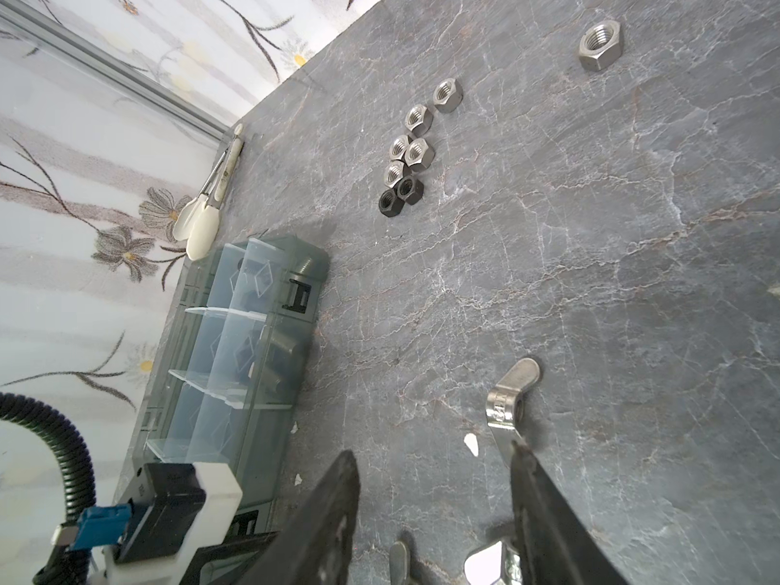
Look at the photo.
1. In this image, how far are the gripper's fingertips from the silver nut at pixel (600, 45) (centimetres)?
25.1
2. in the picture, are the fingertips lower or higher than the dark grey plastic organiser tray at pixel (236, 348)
lower
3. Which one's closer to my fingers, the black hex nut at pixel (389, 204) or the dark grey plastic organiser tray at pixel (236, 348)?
black hex nut
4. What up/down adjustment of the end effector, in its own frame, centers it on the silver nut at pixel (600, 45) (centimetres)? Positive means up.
11.8
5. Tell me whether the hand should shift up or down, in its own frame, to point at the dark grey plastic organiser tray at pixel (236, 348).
down
